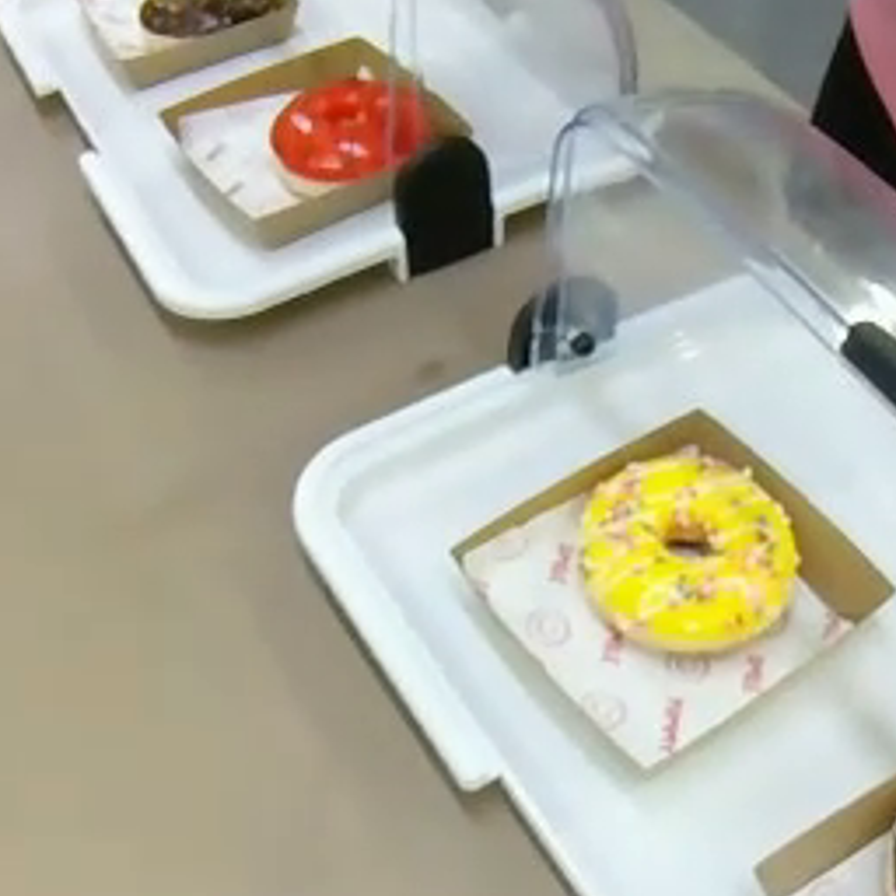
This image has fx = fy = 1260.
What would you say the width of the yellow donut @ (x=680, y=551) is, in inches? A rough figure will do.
4
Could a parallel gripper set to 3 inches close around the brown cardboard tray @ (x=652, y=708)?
No
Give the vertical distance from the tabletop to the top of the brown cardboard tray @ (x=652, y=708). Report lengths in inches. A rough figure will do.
1
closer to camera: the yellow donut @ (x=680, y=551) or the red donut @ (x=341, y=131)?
yellow donut
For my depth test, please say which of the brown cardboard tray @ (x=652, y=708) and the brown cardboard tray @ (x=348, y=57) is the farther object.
brown cardboard tray @ (x=348, y=57)
